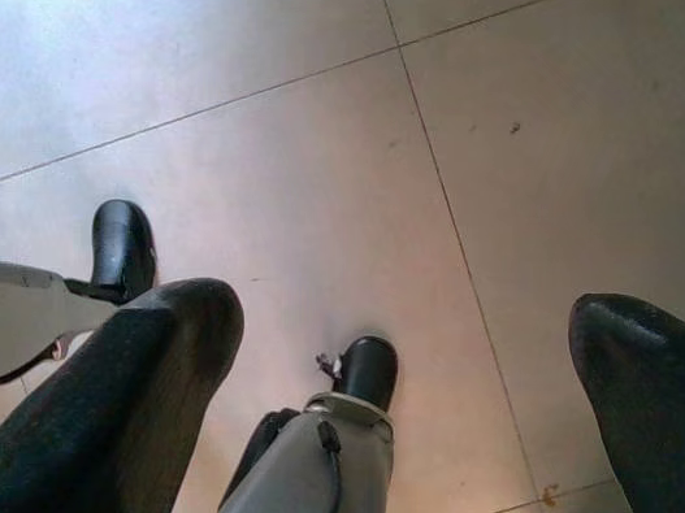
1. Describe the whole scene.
The camera looks down at a pale floor with thin dark lines crossing it. Two dark, rounded finger-like parts reach in from the left and right, and between and beside them are light grey leg-like parts ending in shiny black, shoe-like tips. A few small dark specks are scattered on the floor.
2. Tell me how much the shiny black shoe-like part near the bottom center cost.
Can't tell from the photo.
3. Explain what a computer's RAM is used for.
RAM temporarily holds the data and programs that a computer is actively using so they can be accessed quickly.
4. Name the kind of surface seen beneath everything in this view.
A pale tiled floor.
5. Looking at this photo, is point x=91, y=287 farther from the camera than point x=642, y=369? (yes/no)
Yes
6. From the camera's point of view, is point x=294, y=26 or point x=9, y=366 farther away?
Point x=294, y=26
